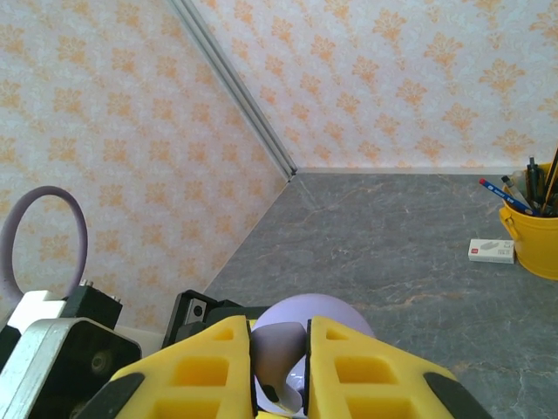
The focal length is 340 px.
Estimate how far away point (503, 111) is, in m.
0.542
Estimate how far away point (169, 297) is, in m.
0.811
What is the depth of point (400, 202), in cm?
65.9
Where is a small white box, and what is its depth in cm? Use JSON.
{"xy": [483, 250], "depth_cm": 48.3}
